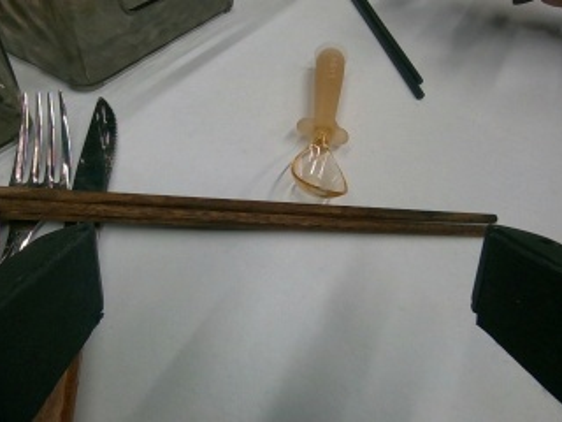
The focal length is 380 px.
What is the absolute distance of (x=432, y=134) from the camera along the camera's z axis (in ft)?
0.761

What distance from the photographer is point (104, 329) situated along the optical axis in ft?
0.411

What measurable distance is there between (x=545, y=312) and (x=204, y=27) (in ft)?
0.855

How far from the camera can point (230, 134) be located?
0.199 m

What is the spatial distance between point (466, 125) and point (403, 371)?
16.8cm

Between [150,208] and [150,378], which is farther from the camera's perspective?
[150,208]

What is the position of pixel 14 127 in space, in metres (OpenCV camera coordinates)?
(-0.122, -0.038, 0.166)

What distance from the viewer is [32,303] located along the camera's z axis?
59 millimetres

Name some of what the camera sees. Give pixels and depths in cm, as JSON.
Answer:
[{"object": "brown chopsticks", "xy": [232, 211], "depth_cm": 15.9}]

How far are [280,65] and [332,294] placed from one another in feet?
0.531

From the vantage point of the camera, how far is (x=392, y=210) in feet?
0.585

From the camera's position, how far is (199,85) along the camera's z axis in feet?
0.724

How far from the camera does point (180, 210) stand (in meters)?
0.153

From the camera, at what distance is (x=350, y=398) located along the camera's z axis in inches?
5.07

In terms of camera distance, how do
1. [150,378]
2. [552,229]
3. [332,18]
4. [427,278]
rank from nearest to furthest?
1. [150,378]
2. [427,278]
3. [552,229]
4. [332,18]

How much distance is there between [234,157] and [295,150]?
0.033 meters

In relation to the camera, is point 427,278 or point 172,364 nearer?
point 172,364

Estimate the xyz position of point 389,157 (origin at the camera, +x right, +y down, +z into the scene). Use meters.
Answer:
(0.058, -0.029, 0.211)
